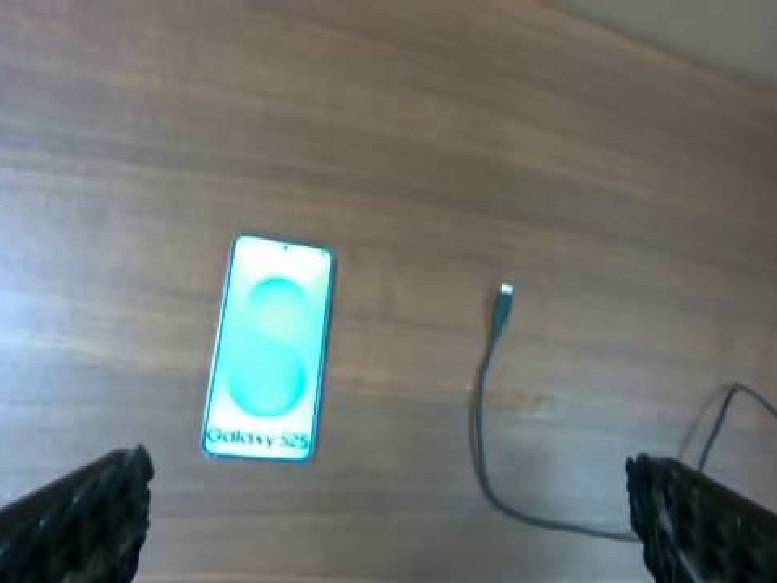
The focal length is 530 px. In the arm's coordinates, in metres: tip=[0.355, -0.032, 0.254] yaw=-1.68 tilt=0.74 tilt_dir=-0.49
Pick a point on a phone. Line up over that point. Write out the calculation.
Phone: at (274, 318)
Where the gripper would land: (268, 428)
Gap right in the picture ≈ -0.001 m
Gap up in the picture ≈ 0.072 m
Picture right, in the arm's axes = (cos(yaw), sin(yaw)) = (cos(-1.68), sin(-1.68)) = (-0.109, -0.994)
Picture up, in the arm's axes = (-sin(yaw), cos(yaw)) = (0.994, -0.109)
Move = gap right * picture right + gap up * picture up = -0.001 * (-0.109, -0.994) + 0.072 * (0.994, -0.109) = (0.072, -0.007) m
Goal = tip + move = (0.355, -0.032) + (0.072, -0.007) = (0.427, -0.039) m
Distance to move = sqrt(0.072^2 + (-0.007)^2) = 0.072 m
Lined up to begin with (within 0.02 m)? 0.072 >= 0.02, so no
